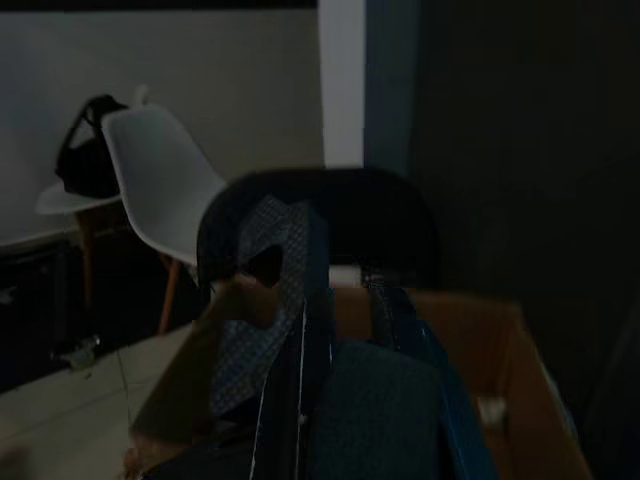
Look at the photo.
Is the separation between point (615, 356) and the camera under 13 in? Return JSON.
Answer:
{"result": false}
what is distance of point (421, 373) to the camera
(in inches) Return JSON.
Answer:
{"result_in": 2.7}
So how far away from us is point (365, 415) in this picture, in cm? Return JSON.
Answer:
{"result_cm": 6.1}
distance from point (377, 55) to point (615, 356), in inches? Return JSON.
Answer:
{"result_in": 21.5}
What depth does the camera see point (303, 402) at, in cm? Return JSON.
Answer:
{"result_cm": 6.7}
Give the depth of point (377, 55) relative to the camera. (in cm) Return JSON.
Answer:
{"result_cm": 68.2}
